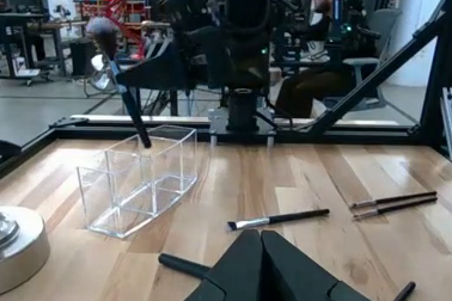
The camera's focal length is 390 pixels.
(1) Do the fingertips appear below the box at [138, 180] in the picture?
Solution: Yes.
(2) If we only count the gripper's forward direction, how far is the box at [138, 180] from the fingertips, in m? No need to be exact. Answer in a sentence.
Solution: Only counting the approach direction, the box at [138, 180] is forward of the fingertip plane by 0.40 m.
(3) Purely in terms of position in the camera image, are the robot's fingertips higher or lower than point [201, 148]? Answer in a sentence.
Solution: In the camera image, the robot's fingertips appear lower than point [201, 148].
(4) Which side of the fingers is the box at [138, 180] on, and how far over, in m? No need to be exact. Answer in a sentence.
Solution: The lateral move that lines the hand up with the box at [138, 180] is 0.14 m left.
